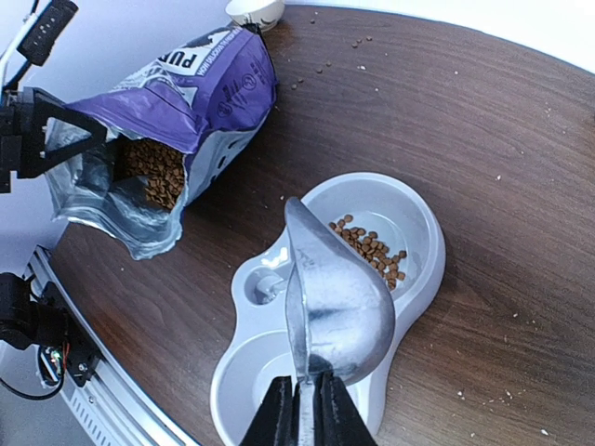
I want the one farther from the camera, the point at <49, 376> or the point at <457, 368>. Answer in a sentence.
Answer: Out of the point at <49, 376> and the point at <457, 368>, the one further from the camera is the point at <49, 376>.
I want the one farther from the camera, the point at <500, 115> or the point at <107, 121>. Answer in a sentence.
Answer: Out of the point at <500, 115> and the point at <107, 121>, the one further from the camera is the point at <500, 115>.
I want the one farther from the camera, the point at <348, 299> or the point at <535, 343>. Answer in a sentence.
Answer: Out of the point at <348, 299> and the point at <535, 343>, the one further from the camera is the point at <535, 343>.
Measure the straight-line distance from the point at <535, 343> to the point at <457, 368>. Answer in a sentence.
Answer: Taking depth into account, the point at <535, 343> and the point at <457, 368> are 8.4 cm apart.
From where this photo was taken, how far away is the point at <183, 337>? Answer in a sentence.
Answer: The distance from the camera to the point at <183, 337> comes out to 32.6 cm.
What is the Euclidean distance between the point at <500, 115> and the point at <183, 337>? Answer in a sentence.
Answer: The direct distance between the point at <500, 115> and the point at <183, 337> works out to 47.3 cm.
